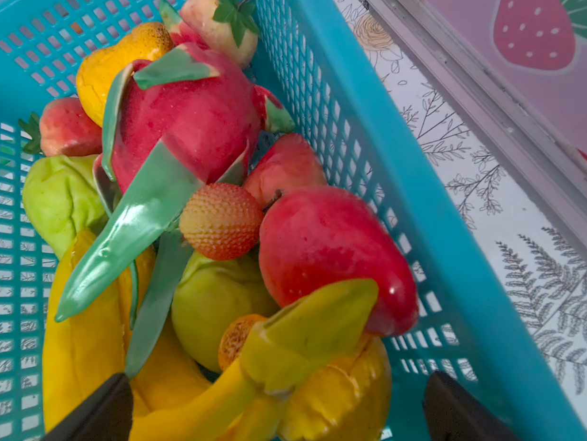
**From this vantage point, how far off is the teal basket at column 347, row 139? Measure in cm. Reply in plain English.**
The camera is separated from the teal basket at column 347, row 139 by 14.8 cm.

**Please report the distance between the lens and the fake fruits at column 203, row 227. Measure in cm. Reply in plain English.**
The camera is separated from the fake fruits at column 203, row 227 by 14.4 cm.

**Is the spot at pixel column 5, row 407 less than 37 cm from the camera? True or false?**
True

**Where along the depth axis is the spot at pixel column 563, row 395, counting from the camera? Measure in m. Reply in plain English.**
The spot at pixel column 563, row 395 lies at roughly 0.087 m from the camera.

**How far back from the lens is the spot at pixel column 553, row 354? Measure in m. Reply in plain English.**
Measured from the camera, the spot at pixel column 553, row 354 is 0.176 m away.

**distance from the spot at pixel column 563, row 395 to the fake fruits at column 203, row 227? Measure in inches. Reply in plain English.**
The spot at pixel column 563, row 395 and the fake fruits at column 203, row 227 sit about 5.2 in from each other.

